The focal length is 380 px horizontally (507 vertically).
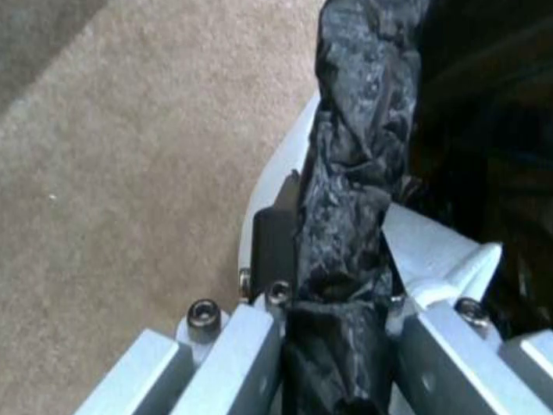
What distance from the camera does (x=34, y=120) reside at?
0.401 meters

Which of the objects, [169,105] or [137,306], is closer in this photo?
[137,306]

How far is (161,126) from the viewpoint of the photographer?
1.422 feet

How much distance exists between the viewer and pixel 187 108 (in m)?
0.447

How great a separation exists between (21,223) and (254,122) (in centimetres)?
25.8

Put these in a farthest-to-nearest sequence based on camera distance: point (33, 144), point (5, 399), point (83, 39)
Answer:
1. point (83, 39)
2. point (33, 144)
3. point (5, 399)

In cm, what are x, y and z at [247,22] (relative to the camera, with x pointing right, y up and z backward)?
(-3.8, 18.4, -50.2)

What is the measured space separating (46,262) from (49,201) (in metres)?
0.048

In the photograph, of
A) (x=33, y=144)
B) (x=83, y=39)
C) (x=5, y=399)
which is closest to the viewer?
(x=5, y=399)

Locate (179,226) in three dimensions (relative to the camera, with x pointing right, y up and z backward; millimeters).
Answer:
(-104, -15, -408)

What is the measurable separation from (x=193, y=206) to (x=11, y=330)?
7.42 inches

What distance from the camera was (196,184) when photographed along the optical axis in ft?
1.393

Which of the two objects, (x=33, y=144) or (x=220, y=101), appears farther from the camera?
(x=220, y=101)

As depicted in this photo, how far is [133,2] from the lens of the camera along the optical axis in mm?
468

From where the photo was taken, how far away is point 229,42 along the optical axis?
486mm

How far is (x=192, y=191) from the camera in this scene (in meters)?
0.421

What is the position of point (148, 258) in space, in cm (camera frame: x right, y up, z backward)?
(-13.1, -3.9, -39.1)

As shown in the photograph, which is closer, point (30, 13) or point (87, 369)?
point (87, 369)

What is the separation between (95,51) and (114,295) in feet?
0.714

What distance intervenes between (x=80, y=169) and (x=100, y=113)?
2.13 inches

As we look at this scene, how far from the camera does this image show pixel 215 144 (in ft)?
1.453

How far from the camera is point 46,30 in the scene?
1.414 feet
